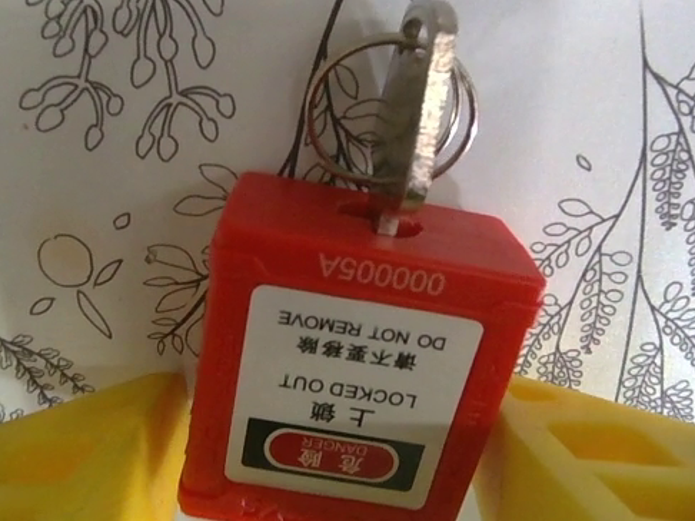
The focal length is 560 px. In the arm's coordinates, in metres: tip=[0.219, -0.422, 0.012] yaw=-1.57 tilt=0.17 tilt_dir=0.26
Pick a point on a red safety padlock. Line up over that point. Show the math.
Red safety padlock: pixel (368, 317)
Where the gripper would land: (321, 396)
Error right in the image ≈ 0.006 m
Error up in the image ≈ 0.027 m
Image right, in the arm's axes = (cos(yaw), sin(yaw)) = (cos(-1.57), sin(-1.57)) = (0.001, -1.000)
Image up, in the arm's axes = (-sin(yaw), cos(yaw)) = (1.000, 0.001)
Move = error right × image right + error up × image up = 0.006 × (0.001, -1.000) + 0.027 × (1.000, 0.001) = (0.027, -0.006) m
New position = tip + move = (0.219, -0.422) + (0.027, -0.006) = (0.246, -0.428) m
Distance to move = √(0.027² + (-0.006)²) = 0.028 m
Already lined up (within 0.02 m)? 0.028 ≥ 0.02, so no
